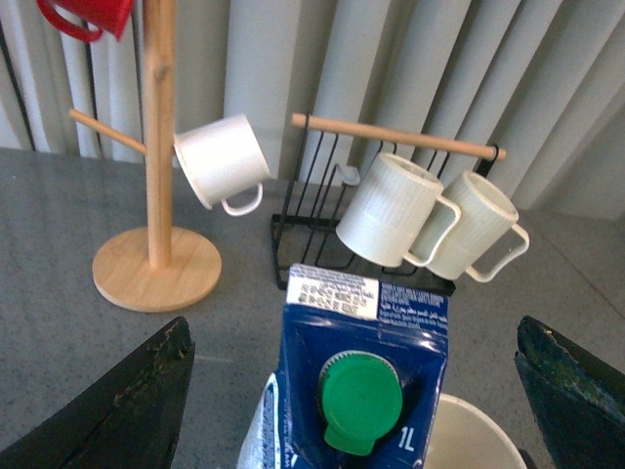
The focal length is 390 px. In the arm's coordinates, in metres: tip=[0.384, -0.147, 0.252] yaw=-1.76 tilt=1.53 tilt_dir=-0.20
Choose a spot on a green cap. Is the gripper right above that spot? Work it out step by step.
Green cap: at (361, 403)
Spot straight below the gripper: (292, 452)
Error right in the image ≈ 0.021 m
Error up in the image ≈ 0.012 m
Image right, in the arm's axes = (cos(yaw), sin(yaw)) = (cos(-1.76), sin(-1.76)) = (-0.188, -0.982)
Image up, in the arm's axes = (-sin(yaw), cos(yaw)) = (0.982, -0.188)
Move = error right * image right + error up * image up = 0.021 * (-0.188, -0.982) + 0.012 * (0.982, -0.188) = (0.008, -0.023) m
New position = tip + move = (0.384, -0.147) + (0.008, -0.023) = (0.392, -0.170) m
Distance to move = sqrt(0.008^2 + (-0.023)^2) = 0.024 m
Lined up (within 0.02 m)? 0.024 >= 0.02, so no
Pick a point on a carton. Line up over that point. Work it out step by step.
Carton: at (363, 327)
Spot straight below the gripper: (292, 452)
Error right in the image ≈ 0.020 m
Error up in the image ≈ 0.034 m
Image right, in the arm's axes = (cos(yaw), sin(yaw)) = (cos(-1.76), sin(-1.76)) = (-0.188, -0.982)
Image up, in the arm's axes = (-sin(yaw), cos(yaw)) = (0.982, -0.188)
Move = error right * image right + error up * image up = 0.020 * (-0.188, -0.982) + 0.034 * (0.982, -0.188) = (0.030, -0.026) m
New position = tip + move = (0.384, -0.147) + (0.030, -0.026) = (0.414, -0.173) m
Distance to move = sqrt(0.030^2 + (-0.026)^2) = 0.040 m
Lined up before the move (within 0.02 m)? 0.040 >= 0.02, so no
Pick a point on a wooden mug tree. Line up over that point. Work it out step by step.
Wooden mug tree: at (157, 265)
Spot straight below the gripper: (292, 452)
Error right in the image ≈ -0.122 m
Error up in the image ≈ 0.251 m
Image right, in the arm's axes = (cos(yaw), sin(yaw)) = (cos(-1.76), sin(-1.76)) = (-0.188, -0.982)
Image up, in the arm's axes = (-sin(yaw), cos(yaw)) = (0.982, -0.188)
Move = error right * image right + error up * image up = -0.122 * (-0.188, -0.982) + 0.251 * (0.982, -0.188) = (0.269, 0.073) m
New position = tip + move = (0.384, -0.147) + (0.269, 0.073) = (0.653, -0.074) m
Distance to move = sqrt(0.269^2 + 0.073^2) = 0.279 m
Lined up before the move (within 0.02 m)? 0.279 >= 0.02, so no
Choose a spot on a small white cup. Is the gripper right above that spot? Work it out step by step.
Small white cup: at (223, 161)
Spot straight below the gripper: (292, 452)
Error right in the image ≈ -0.069 m
Error up in the image ≈ 0.245 m
Image right, in the arm's axes = (cos(yaw), sin(yaw)) = (cos(-1.76), sin(-1.76)) = (-0.188, -0.982)
Image up, in the arm's axes = (-sin(yaw), cos(yaw)) = (0.982, -0.188)
Move = error right * image right + error up * image up = -0.069 * (-0.188, -0.982) + 0.245 * (0.982, -0.188) = (0.254, 0.022) m
New position = tip + move = (0.384, -0.147) + (0.254, 0.022) = (0.638, -0.125) m
Distance to move = sqrt(0.254^2 + 0.022^2) = 0.255 m
Lined up (within 0.02 m)? 0.255 >= 0.02, so no
